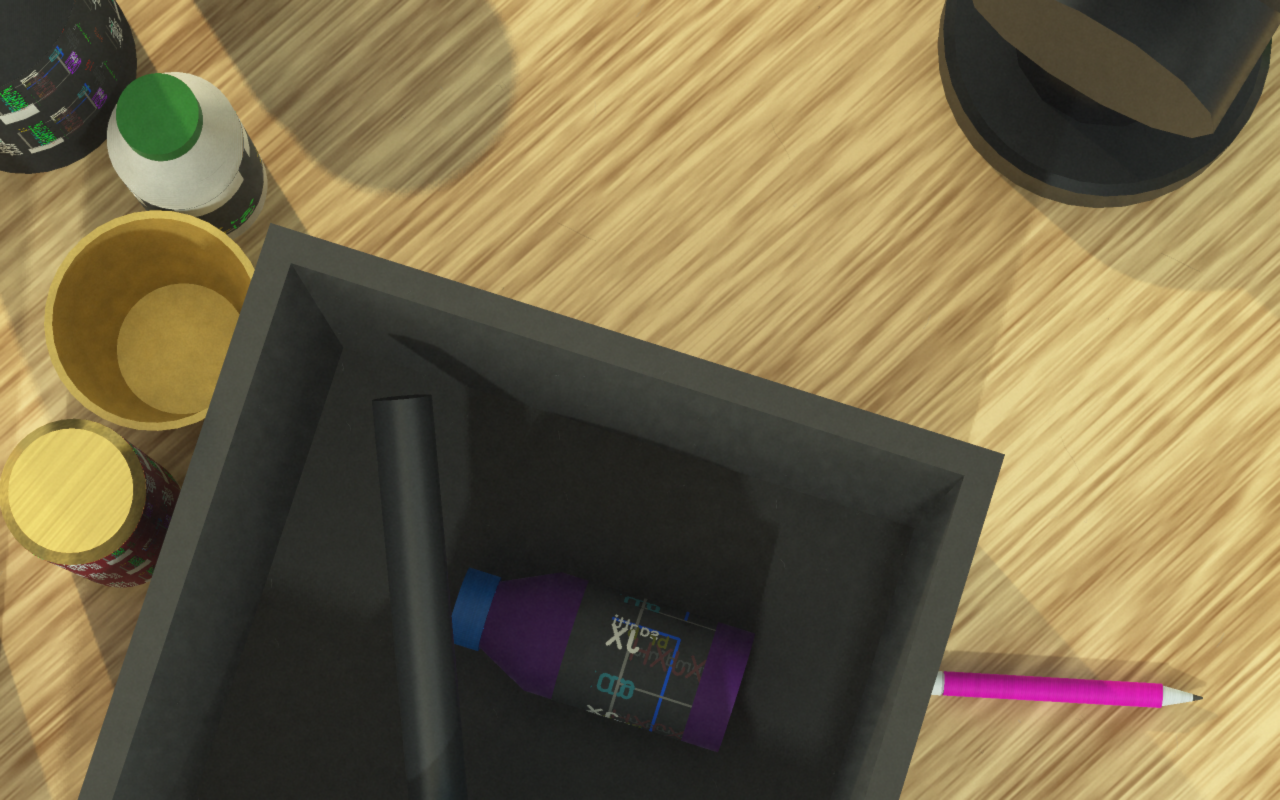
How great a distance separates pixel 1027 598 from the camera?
4.636 ft

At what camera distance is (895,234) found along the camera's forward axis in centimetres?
143.0

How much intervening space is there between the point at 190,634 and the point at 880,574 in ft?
0.989

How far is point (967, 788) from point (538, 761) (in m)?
0.169

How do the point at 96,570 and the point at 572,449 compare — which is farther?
the point at 572,449

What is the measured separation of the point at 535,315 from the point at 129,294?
0.266 meters

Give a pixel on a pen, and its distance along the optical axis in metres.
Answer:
[1058, 689], 1.399 metres

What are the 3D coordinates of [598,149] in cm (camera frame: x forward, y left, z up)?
(143.4, 1.7, 10.1)

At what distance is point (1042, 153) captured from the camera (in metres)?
1.399

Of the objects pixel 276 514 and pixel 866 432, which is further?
pixel 276 514

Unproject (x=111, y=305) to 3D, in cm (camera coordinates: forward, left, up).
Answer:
(140.2, 20.8, 3.7)

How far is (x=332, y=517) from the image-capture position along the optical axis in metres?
1.414

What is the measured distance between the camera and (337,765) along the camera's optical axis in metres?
1.402

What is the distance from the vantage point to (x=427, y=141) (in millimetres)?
1434

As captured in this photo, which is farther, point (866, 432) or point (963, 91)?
point (963, 91)

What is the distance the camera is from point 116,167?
1.328 metres

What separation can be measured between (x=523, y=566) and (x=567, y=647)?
6.2 centimetres

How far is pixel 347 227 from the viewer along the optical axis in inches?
56.31
